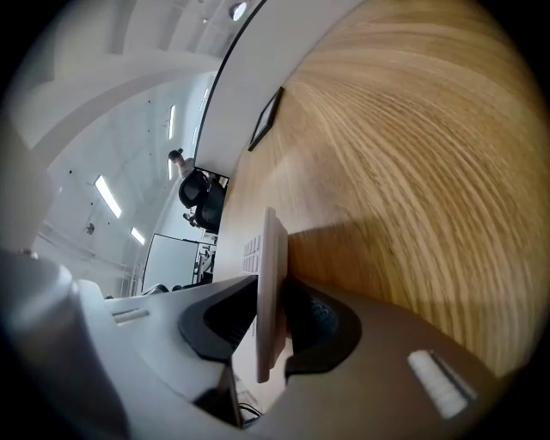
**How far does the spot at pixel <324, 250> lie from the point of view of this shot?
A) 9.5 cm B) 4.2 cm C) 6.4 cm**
A

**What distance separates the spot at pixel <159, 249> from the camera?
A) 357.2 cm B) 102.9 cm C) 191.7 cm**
C

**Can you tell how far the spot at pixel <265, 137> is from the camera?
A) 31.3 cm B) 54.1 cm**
A

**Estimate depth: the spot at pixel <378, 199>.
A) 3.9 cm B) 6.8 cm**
B

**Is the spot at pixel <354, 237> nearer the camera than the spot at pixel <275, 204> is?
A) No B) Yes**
B

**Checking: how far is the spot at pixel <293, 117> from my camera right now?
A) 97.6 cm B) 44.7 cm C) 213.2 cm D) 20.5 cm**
D

